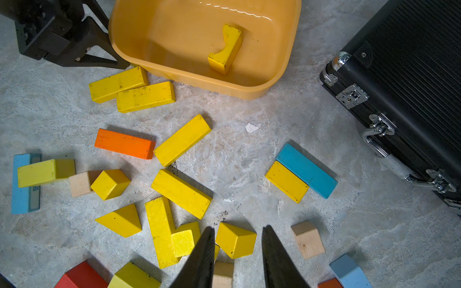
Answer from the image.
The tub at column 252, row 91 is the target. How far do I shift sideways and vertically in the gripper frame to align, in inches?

0.9 inches right / 2.0 inches up

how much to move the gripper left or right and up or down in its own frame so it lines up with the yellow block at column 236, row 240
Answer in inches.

0.1 inches right / 4.7 inches down

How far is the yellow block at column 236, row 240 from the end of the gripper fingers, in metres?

about 0.143 metres

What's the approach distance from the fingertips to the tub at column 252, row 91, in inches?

about 5.6 inches

